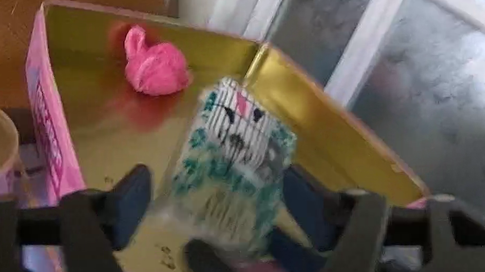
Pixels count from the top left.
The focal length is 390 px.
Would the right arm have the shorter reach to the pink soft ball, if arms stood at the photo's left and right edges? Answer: no
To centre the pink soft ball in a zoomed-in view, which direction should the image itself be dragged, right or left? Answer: right
